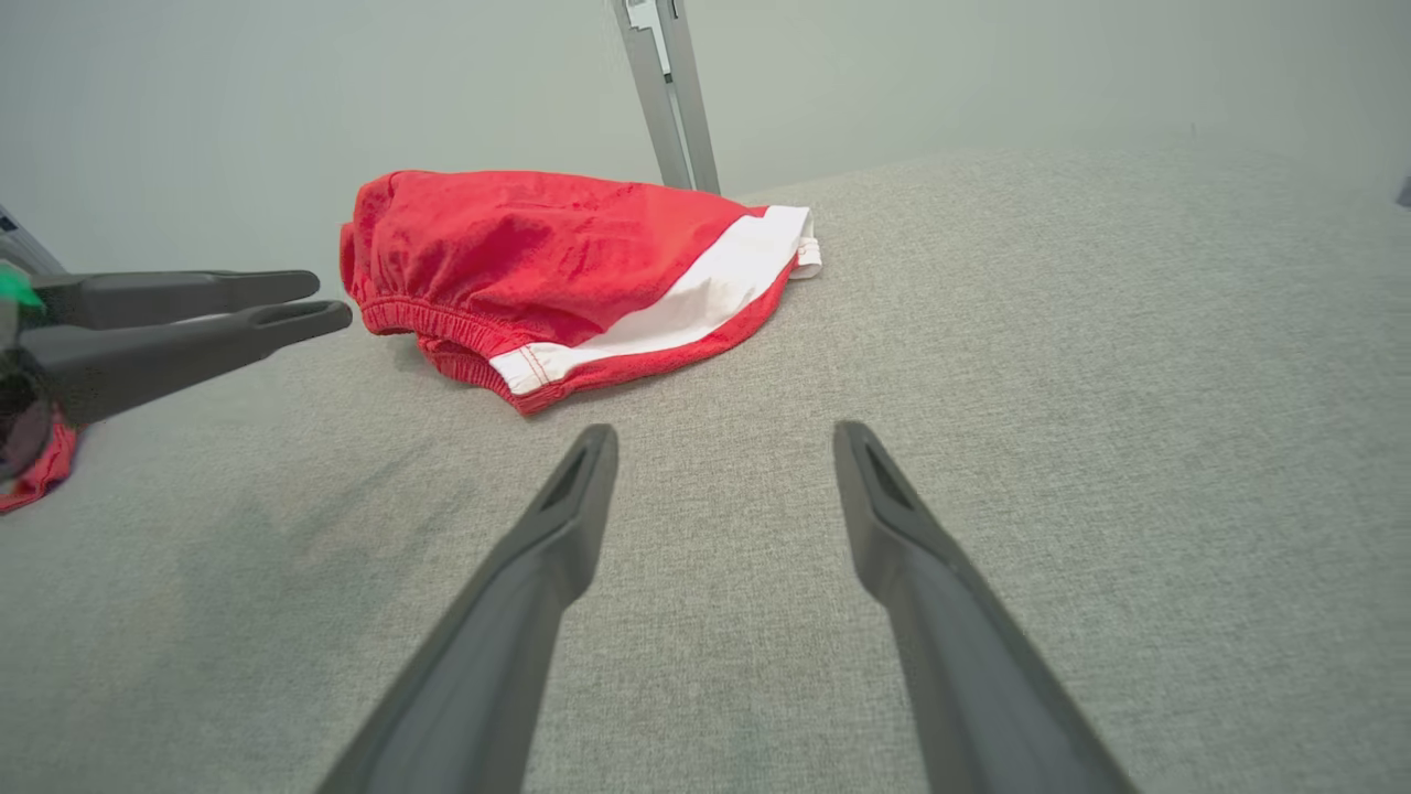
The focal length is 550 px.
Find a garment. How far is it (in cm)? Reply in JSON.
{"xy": [566, 282], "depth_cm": 26.9}
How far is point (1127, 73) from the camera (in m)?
0.65
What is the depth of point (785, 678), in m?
0.18
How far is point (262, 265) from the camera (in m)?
0.83
